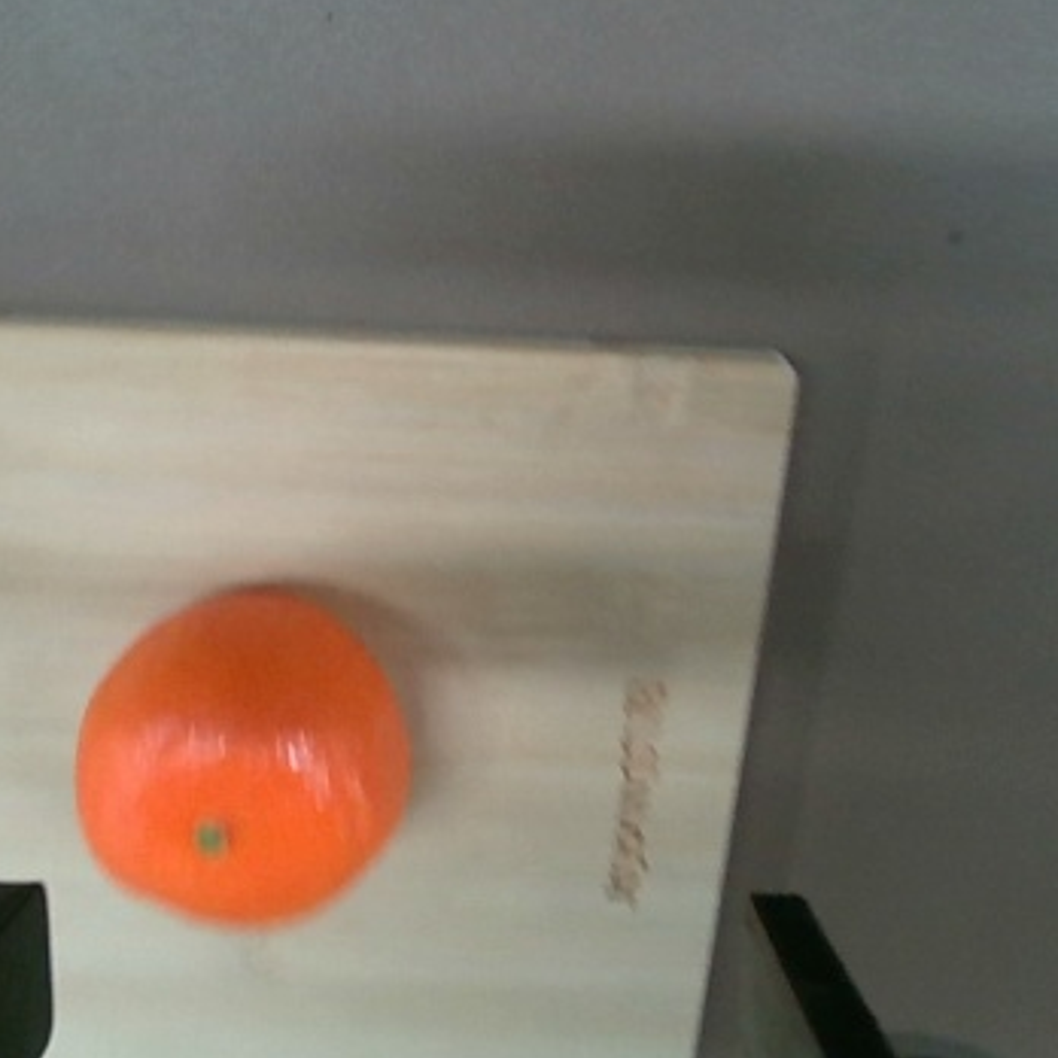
which way must the orange at (241, 743) travel sideways to end up centred in the photo?
Right.
is the orange at (241, 743) more than 0.1 meters across
Return a boolean.
False
